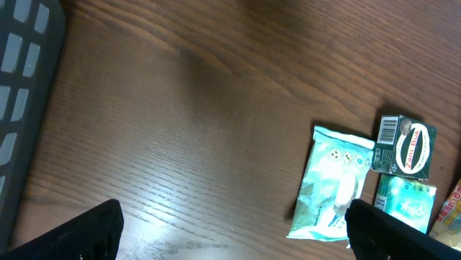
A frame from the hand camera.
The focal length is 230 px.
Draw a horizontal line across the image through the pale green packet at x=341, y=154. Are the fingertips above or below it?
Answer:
Below.
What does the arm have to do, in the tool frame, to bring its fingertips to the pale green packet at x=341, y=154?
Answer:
0.115 metres to the right, 0.058 metres down, 0.138 metres forward.
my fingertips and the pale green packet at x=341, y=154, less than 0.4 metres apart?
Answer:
Yes.
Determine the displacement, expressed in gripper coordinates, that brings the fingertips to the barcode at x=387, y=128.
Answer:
0.174 metres to the right, 0.040 metres down, 0.163 metres forward.
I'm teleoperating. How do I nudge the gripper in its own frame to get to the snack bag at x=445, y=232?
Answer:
0.261 metres to the right, 0.164 metres down, 0.130 metres forward.
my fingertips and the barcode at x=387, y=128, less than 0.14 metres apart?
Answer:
No.
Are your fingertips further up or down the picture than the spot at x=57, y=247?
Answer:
Up.
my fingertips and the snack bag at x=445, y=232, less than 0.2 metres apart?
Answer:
No.
